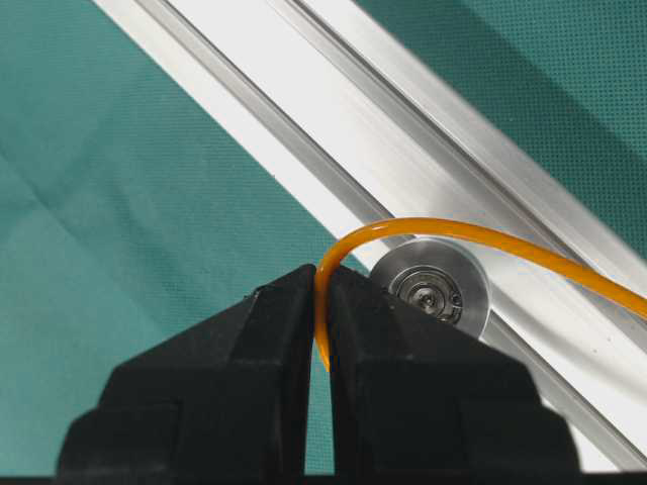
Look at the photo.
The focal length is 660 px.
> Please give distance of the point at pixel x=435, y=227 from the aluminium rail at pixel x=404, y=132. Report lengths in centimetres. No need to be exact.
Between the point at pixel x=435, y=227 and the aluminium rail at pixel x=404, y=132, the distance is 5 cm.
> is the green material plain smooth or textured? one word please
textured
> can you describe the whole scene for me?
shiny metal rails run diagonally across a green textured cloth, with a round silver fitting sitting on them. a black gripper comes in from the bottom, and a bendy orange cable or tube arcs from between its fingers out to the right edge.
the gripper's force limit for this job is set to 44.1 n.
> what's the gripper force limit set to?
it's set to 44.1 n.
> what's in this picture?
an orange cable or tube curves from a black gripper over a round metal fitting, with silver rails and green fabric behind it.
